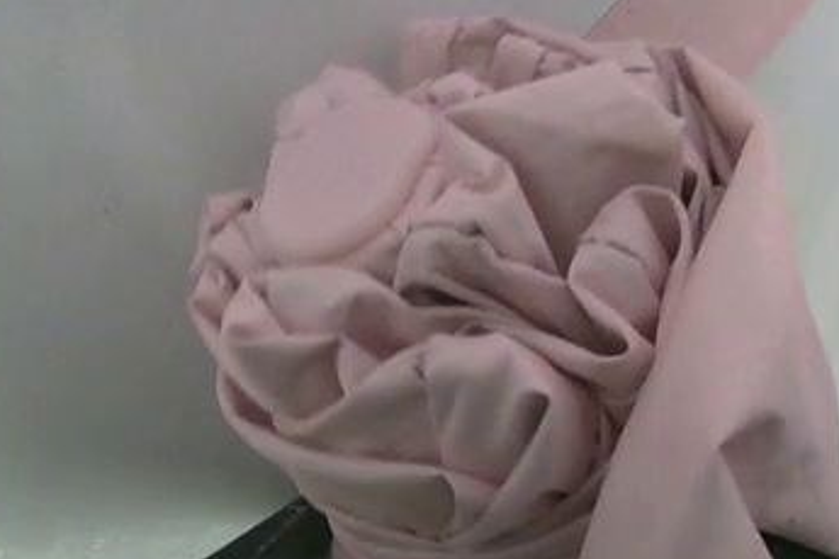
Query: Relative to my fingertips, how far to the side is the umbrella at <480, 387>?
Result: Left 0.006 meters.
